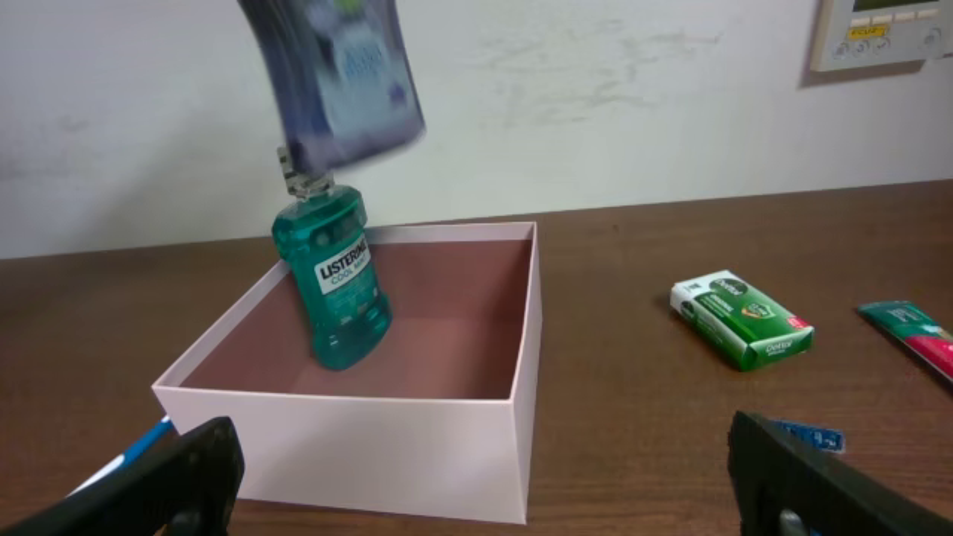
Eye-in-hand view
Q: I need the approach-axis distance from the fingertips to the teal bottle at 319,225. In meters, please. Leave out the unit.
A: 0.244
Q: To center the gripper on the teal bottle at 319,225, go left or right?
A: left
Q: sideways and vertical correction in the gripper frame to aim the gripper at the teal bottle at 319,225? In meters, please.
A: left 0.108; down 0.042
